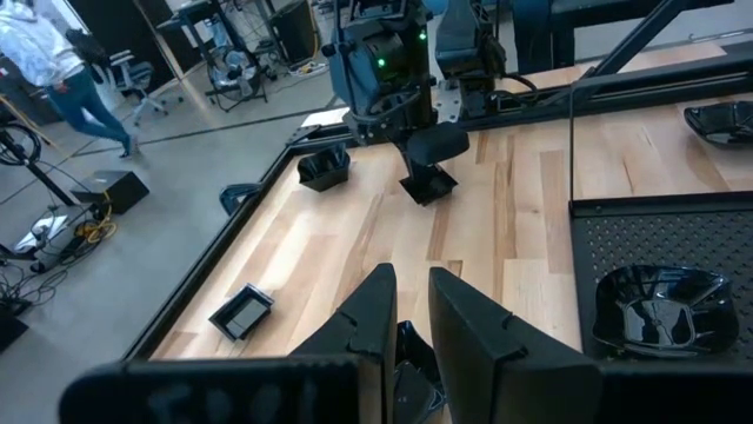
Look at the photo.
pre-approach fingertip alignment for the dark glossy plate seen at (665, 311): Right by 0.223 m, down by 0.124 m.
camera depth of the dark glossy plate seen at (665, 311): 0.309 m.
